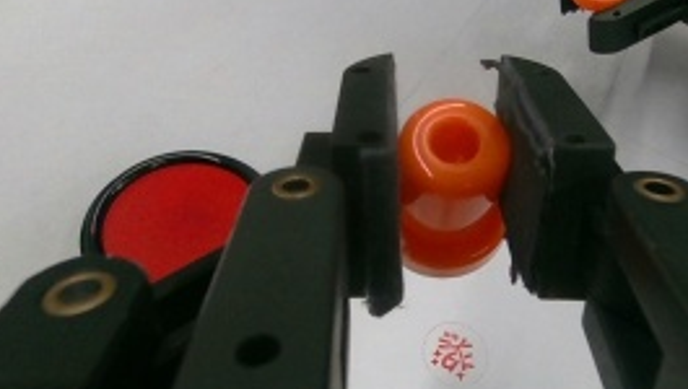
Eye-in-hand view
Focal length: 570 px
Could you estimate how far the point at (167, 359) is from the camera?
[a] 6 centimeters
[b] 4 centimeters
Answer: a
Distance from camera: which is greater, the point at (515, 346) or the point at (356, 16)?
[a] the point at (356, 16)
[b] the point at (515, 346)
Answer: a
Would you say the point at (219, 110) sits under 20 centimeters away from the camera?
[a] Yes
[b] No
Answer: b
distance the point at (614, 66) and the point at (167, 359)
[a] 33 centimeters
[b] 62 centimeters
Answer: a
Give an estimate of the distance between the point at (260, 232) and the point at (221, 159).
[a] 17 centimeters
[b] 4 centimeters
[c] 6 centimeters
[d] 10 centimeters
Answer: a
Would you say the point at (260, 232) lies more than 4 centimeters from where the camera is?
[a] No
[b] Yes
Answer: b
